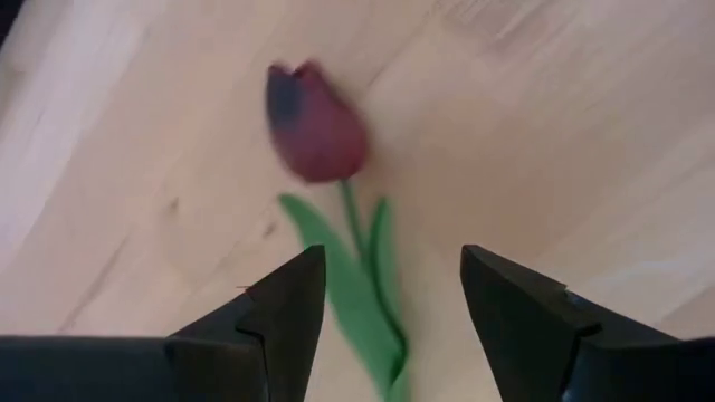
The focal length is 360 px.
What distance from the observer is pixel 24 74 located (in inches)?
7.24

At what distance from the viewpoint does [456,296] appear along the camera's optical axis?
150 millimetres

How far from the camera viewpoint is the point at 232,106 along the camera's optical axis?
6.30 inches

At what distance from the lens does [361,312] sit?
0.493ft

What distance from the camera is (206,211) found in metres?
0.172

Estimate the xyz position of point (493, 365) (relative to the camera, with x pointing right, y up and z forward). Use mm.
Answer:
(32, -39, 87)

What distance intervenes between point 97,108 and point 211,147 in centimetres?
6.6

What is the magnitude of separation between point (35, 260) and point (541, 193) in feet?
0.866

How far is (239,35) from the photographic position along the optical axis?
6.06 inches

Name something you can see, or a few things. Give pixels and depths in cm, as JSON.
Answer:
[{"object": "dark red tulip", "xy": [315, 123], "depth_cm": 12.2}]

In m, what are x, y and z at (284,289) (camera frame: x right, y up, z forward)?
(-0.016, -0.018, 0.075)

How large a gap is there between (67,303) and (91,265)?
31 millimetres

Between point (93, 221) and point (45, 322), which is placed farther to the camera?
point (45, 322)

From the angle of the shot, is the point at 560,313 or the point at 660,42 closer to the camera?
the point at 560,313

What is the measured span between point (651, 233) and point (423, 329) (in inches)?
3.67

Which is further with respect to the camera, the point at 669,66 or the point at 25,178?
the point at 25,178

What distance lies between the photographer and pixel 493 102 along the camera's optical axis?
13.5 cm

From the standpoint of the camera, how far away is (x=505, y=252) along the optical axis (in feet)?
0.469
